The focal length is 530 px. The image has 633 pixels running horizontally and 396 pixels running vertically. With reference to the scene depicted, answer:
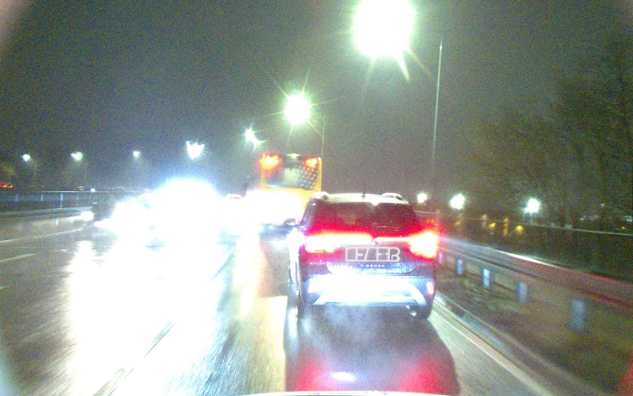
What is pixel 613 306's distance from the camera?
4745 mm

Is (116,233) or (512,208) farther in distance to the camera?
(512,208)

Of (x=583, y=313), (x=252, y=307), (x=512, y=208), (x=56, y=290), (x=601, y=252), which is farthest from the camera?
(x=512, y=208)

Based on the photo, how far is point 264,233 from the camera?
20895 mm

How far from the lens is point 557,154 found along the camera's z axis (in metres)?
20.9

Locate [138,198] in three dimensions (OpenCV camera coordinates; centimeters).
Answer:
(-684, 15, 1993)

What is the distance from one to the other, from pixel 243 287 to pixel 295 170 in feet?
41.2

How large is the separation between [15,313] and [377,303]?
178 inches

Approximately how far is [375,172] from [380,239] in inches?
27.3

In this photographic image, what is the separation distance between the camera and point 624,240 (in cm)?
954

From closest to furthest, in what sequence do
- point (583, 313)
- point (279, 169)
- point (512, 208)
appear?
point (583, 313)
point (512, 208)
point (279, 169)

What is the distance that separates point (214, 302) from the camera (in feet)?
24.9

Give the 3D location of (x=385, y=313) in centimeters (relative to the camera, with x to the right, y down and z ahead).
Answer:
(68, 121, 570)

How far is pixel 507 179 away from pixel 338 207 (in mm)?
18721

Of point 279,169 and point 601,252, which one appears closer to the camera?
point 601,252

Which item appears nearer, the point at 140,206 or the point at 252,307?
the point at 252,307

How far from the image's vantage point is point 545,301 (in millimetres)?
7599

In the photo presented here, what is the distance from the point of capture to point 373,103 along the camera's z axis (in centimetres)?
574

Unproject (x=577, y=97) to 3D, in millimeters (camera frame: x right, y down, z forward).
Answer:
(8808, -3182, 18331)

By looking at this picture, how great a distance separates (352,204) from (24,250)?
1108cm

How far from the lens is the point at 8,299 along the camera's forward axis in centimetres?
745

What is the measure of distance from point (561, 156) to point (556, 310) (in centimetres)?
1574

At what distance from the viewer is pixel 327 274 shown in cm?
573
